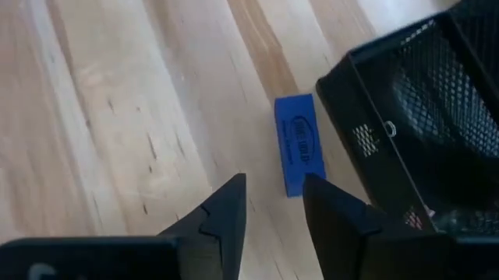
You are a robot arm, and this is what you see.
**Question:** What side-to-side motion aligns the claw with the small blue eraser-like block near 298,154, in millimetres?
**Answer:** Right by 11 millimetres.

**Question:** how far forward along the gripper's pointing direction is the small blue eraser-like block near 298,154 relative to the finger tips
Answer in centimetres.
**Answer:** 1.6 centimetres.

